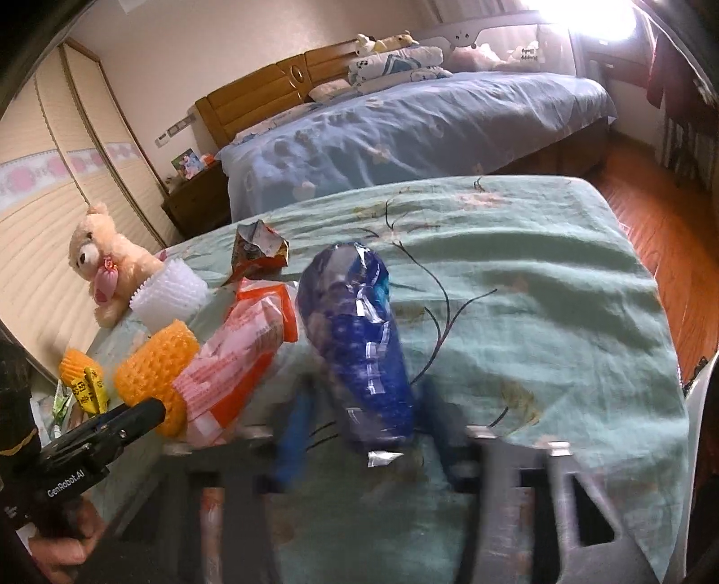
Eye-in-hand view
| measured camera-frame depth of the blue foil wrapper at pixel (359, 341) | 106 mm. |
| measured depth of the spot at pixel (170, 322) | 229 mm. |
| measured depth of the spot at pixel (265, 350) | 154 mm. |
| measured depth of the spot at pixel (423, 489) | 95 mm. |
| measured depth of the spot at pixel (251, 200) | 417 mm. |
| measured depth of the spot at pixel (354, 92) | 1373 mm. |
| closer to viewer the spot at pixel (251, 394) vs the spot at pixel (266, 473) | The spot at pixel (266, 473). |
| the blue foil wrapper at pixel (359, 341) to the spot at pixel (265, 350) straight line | 75 mm. |
